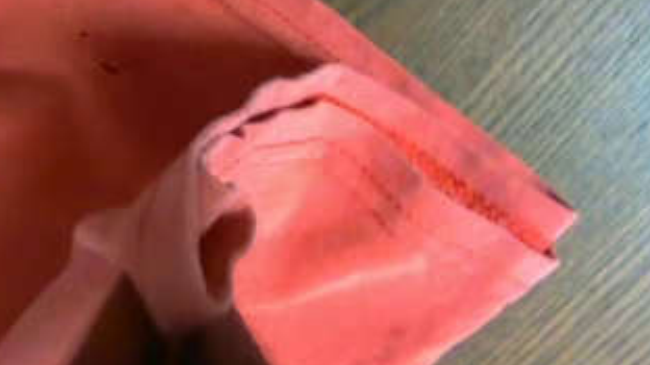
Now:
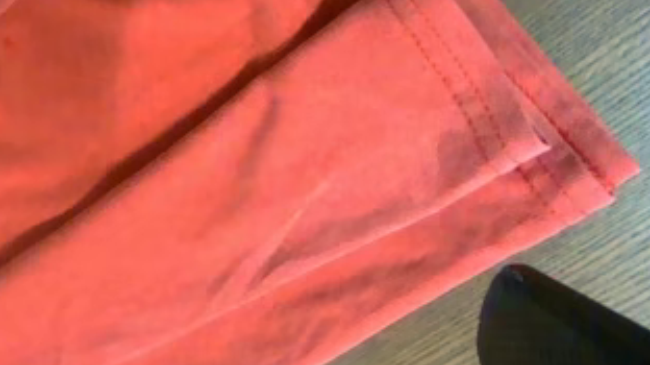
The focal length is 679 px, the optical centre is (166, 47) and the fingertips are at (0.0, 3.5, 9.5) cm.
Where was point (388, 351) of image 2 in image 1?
out of view
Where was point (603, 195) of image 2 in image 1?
[540, 260]
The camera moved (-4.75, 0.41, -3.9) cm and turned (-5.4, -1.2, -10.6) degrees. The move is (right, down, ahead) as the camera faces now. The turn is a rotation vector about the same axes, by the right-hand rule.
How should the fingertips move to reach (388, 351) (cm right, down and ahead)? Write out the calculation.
Same point in image 1: out of view, so can't triangulate
Depth: about 22.4 cm
Right of the camera = (x - centre x) * depth / focal length = (388 - 166) * 22.4 / 679 = 7.3 cm
Down from the camera = (y - centre y) * depth / focal length = (351 - 47) * 22.4 / 679 = 10.0 cm
From the fingertips = (right, down, depth) - fingertips = (7.3, 10.0, 22.4) - (0.0, 3.5, 9.5) = (7.3, 6.5, 12.9) cm
Between the fingers? no
